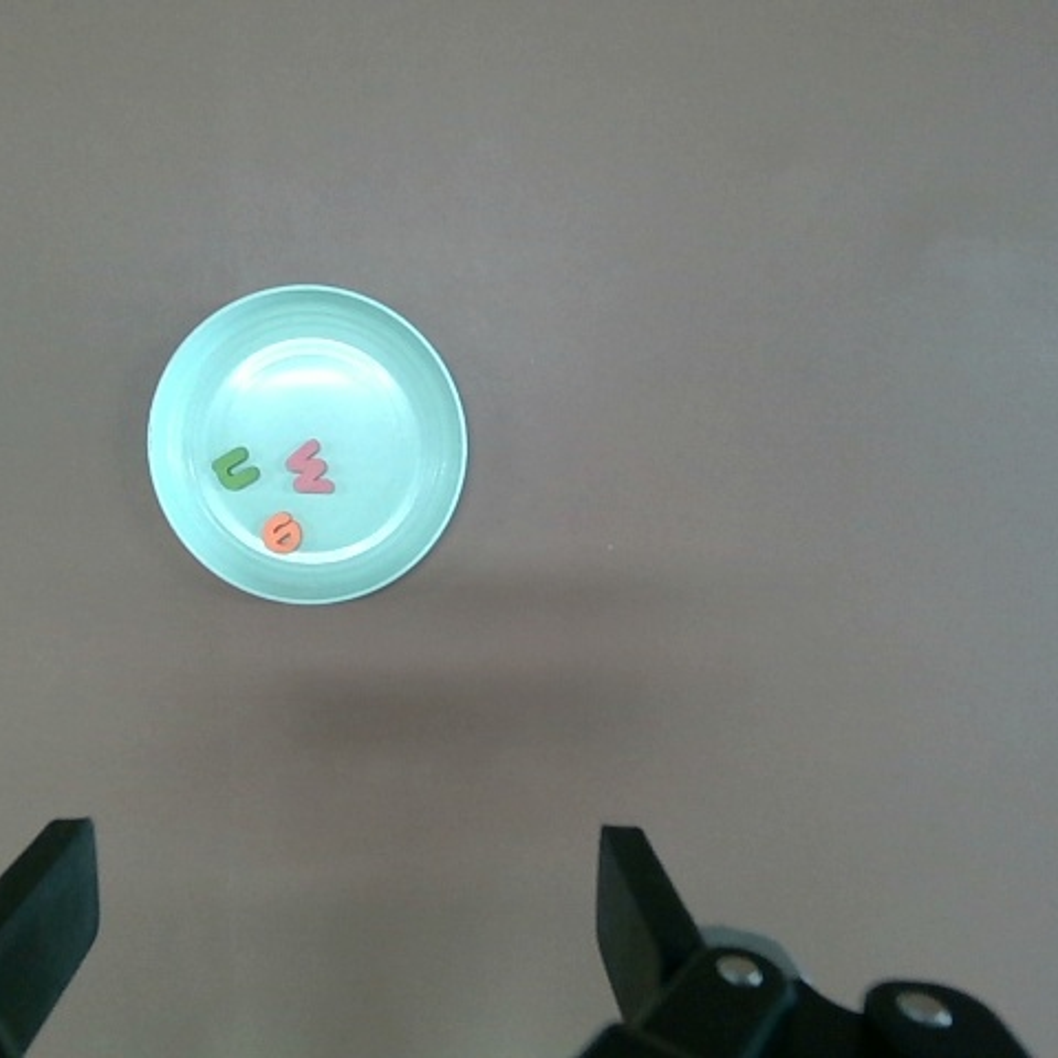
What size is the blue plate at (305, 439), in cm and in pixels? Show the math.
Actual size ~ 19.8 cm
Opposite edges: (148, 445), (466, 445)
Size in the image = 466 - 148 = 318 px
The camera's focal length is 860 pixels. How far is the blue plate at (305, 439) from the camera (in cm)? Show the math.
Depth = focal length * actual size / size in the image = 860 * 19.8 / 318 = 53.5 cm
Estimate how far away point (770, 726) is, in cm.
58.2
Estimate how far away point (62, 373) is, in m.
0.549
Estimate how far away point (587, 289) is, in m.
0.545
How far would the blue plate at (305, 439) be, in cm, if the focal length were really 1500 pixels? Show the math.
Depth = focal length * actual size / size in the image = 1500 * 19.8 / 318 = 93.4 cm
